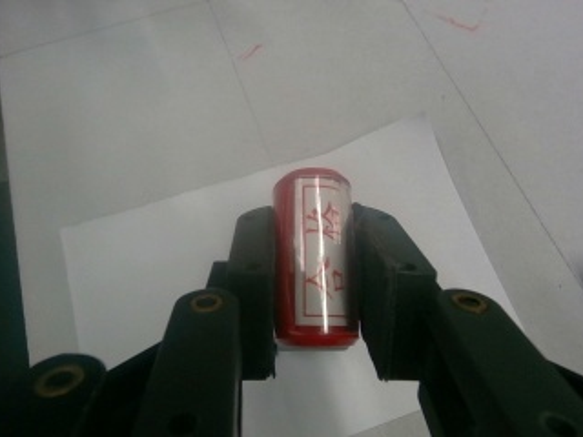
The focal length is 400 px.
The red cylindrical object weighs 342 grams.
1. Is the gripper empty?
No, it is holding a red cylinder.
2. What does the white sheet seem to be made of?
Paper
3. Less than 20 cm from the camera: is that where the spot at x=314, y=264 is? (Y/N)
Y
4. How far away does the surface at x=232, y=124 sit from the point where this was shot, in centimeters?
The surface at x=232, y=124 lies at roughly 17.4 cm from the camera.
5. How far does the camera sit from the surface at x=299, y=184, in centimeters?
From the viewpoint of this photo, the surface at x=299, y=184 is 9.6 cm away.
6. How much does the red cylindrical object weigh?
342 grams
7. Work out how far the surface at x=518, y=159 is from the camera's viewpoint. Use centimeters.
In this image, the depth of the surface at x=518, y=159 is roughly 16.9 cm.
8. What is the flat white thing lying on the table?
A sheet of paper
